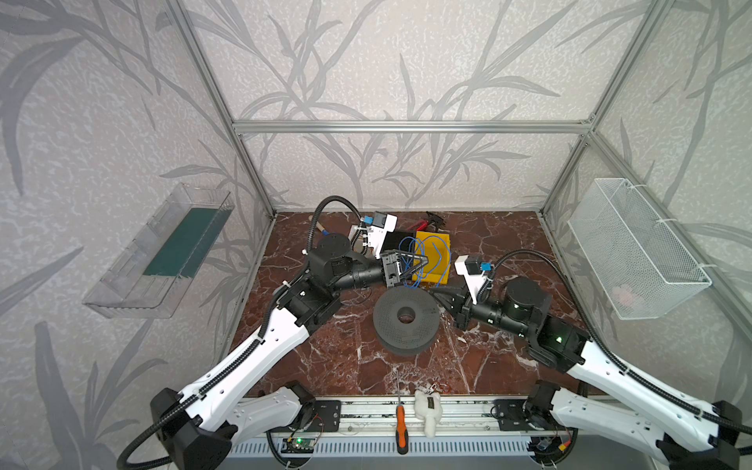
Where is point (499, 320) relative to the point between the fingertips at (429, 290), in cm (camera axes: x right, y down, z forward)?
12.5, 4.3, -8.1
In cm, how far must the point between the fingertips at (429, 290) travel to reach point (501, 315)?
15.9
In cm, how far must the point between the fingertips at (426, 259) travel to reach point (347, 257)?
17.8
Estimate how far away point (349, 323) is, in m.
0.923
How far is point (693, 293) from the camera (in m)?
0.622
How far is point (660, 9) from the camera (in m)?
0.712
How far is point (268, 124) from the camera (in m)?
0.960
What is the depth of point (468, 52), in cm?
81.9
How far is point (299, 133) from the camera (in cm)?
100.8
